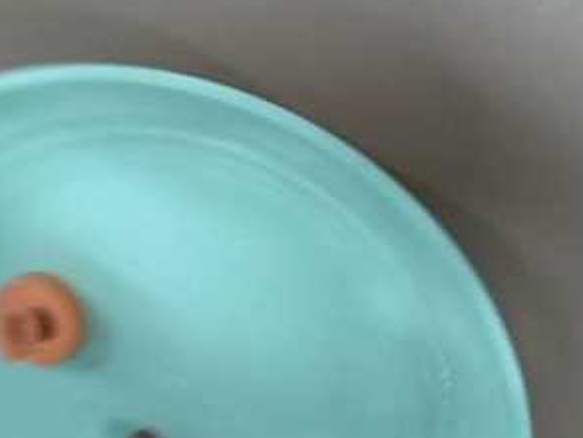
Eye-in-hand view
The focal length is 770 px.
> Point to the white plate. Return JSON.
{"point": null}
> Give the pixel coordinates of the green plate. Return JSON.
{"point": [303, 223]}
